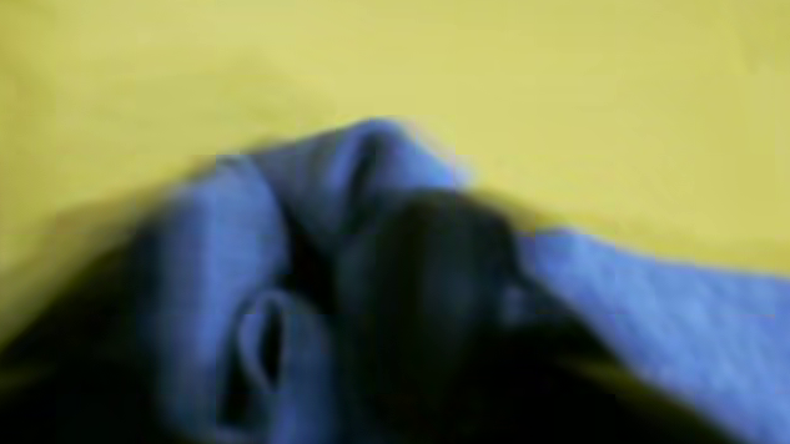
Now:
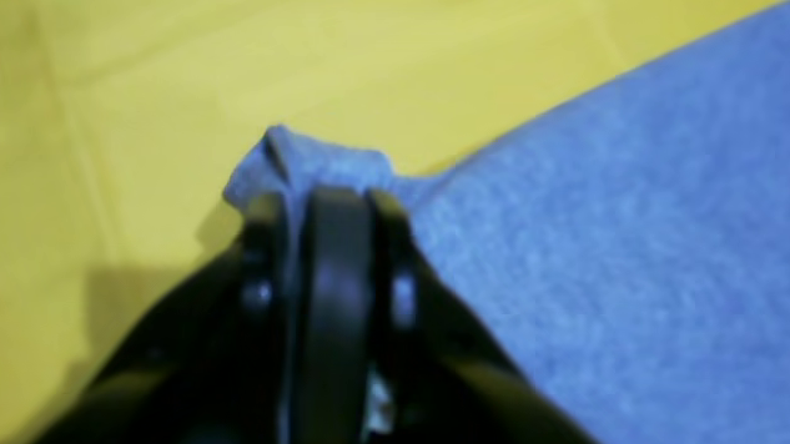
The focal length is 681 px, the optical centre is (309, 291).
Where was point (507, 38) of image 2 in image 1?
out of view
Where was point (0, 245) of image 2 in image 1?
out of view
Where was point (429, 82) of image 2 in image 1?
out of view
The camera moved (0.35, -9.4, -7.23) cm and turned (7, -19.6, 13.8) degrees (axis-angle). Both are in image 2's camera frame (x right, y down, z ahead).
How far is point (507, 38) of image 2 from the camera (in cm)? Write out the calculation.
Same point in image 1: out of view, so can't triangulate
Estimated depth ≈ 26.2 cm
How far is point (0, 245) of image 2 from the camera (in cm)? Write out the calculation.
Same point in image 1: out of view, so can't triangulate
Estimated depth ≈ 25.0 cm
